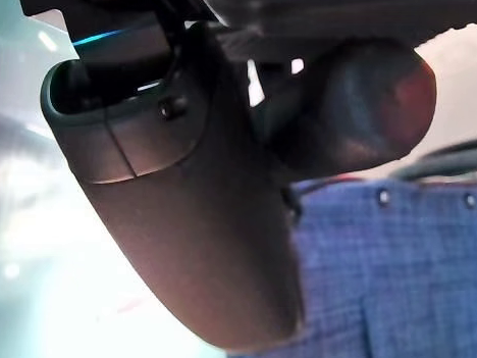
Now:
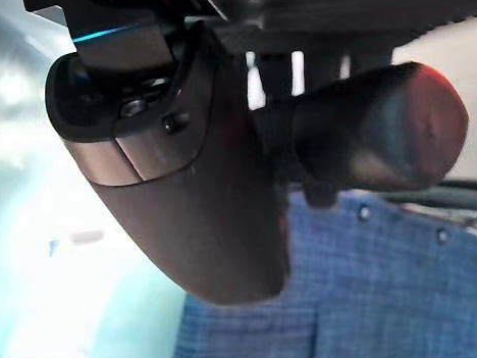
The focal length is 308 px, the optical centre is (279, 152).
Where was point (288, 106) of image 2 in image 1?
moved
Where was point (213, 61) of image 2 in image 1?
on the gripper
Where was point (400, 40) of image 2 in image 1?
on the gripper
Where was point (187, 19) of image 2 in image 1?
on the gripper
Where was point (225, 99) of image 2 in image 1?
on the gripper
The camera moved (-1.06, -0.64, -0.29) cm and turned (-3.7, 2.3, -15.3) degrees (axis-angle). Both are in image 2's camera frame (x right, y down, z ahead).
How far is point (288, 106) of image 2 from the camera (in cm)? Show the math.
In image 1: it moved, so can't triangulate
Estimated depth ≈ 9.1 cm
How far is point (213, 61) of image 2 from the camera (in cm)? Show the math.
In image 1: it moves with the camera, so can't triangulate
Estimated depth ≈ 6.4 cm
